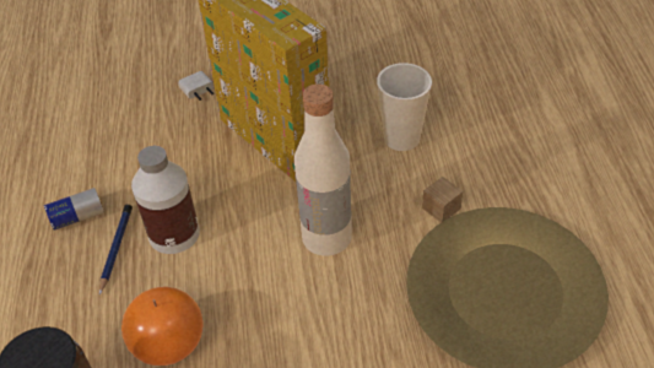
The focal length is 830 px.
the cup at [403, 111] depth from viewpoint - 103 cm
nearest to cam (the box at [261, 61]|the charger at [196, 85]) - the box
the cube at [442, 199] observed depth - 100 cm
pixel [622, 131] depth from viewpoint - 111 cm
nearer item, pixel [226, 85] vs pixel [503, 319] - pixel [503, 319]
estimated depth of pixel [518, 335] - 90 cm
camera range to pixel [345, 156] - 89 cm
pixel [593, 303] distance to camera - 91 cm
